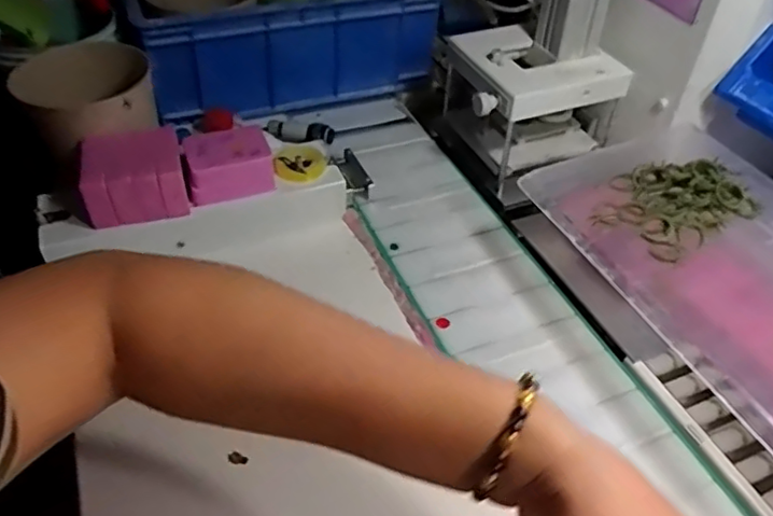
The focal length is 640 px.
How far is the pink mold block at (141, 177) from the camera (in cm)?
52.1
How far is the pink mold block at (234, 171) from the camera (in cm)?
55.1
